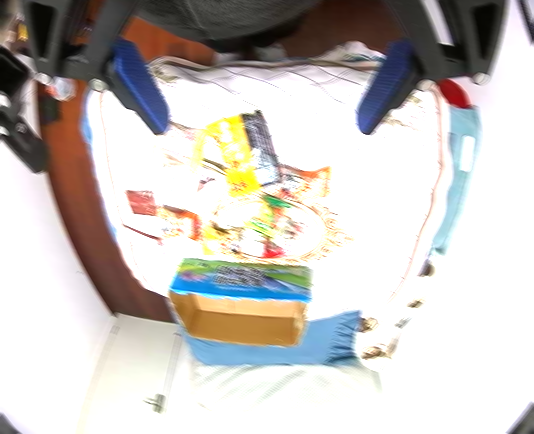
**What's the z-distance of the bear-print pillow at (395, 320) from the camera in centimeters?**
118.1 centimetres

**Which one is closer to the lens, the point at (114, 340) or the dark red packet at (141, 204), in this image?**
the dark red packet at (141, 204)

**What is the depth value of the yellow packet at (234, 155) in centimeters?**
40.9 centimetres

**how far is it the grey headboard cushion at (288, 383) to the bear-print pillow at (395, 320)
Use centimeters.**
95.8 centimetres

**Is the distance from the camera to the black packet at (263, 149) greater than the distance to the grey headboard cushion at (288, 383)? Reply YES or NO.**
NO

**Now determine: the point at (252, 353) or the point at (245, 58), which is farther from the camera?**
the point at (252, 353)

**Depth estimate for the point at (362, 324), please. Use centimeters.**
128.3 centimetres

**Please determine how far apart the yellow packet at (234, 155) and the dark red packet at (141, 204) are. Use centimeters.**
25.1 centimetres

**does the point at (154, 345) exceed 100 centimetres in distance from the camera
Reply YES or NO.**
YES

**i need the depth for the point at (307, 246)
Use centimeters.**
52.2 centimetres

